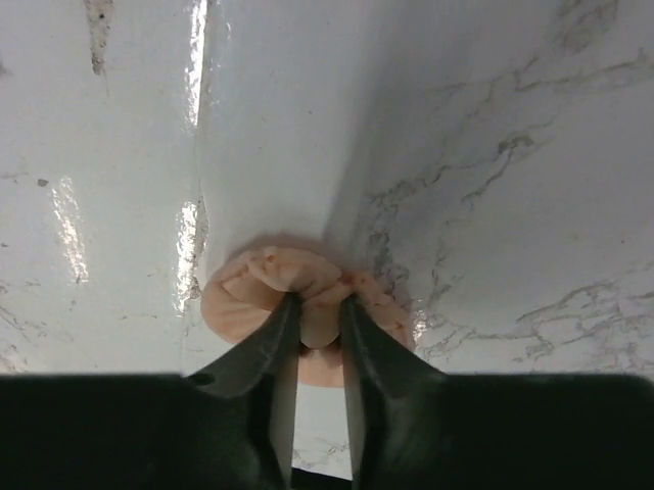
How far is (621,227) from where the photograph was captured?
0.12 meters

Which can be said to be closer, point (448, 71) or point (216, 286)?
point (448, 71)

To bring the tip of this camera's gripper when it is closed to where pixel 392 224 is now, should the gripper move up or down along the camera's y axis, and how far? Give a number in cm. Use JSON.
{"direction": "up", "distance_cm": 2.8}

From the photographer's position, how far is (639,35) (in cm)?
8.6

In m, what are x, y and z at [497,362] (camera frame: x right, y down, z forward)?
(0.073, 0.050, 0.169)

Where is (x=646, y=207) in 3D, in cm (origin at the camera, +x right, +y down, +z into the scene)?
(9.2, -1.1, 11.4)

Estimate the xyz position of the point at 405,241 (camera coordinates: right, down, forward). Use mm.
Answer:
(26, -2, 131)

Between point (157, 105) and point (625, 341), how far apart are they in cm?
18.3

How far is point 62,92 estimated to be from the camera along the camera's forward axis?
0.356 ft

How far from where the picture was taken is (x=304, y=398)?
0.20m

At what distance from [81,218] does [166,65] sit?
69 millimetres

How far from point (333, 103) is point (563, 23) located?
0.177 ft

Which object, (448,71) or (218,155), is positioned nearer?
(448,71)

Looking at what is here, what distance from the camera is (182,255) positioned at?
146mm

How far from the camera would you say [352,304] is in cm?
12.8

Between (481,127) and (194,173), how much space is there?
3.26 inches

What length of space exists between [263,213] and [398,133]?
49 mm

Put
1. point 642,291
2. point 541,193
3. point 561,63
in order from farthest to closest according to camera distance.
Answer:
point 642,291 → point 541,193 → point 561,63

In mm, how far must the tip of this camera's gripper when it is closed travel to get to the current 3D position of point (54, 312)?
123

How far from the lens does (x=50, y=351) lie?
201 millimetres

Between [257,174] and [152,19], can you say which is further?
[257,174]

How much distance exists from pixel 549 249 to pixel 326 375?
87mm

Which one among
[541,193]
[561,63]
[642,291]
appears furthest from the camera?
[642,291]

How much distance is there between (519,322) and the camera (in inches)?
5.93

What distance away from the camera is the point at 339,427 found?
0.732 feet

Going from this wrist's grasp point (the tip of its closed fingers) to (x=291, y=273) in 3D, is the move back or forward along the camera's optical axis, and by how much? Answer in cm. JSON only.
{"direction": "back", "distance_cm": 1.9}

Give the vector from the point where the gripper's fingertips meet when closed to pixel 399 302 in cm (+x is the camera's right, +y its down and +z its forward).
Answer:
(3.0, 0.0, 0.1)
